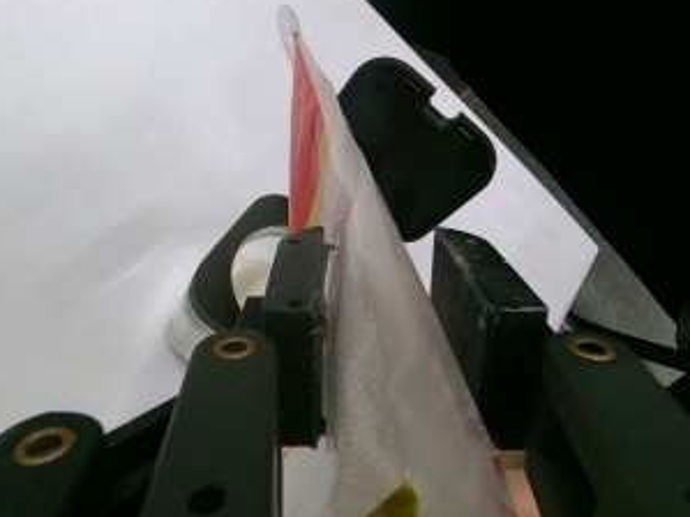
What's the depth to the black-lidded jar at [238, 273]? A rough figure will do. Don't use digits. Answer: twenty-two centimetres
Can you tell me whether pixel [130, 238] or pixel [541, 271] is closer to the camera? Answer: pixel [130, 238]
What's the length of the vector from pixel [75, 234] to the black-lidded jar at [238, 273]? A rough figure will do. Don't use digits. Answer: twelve centimetres
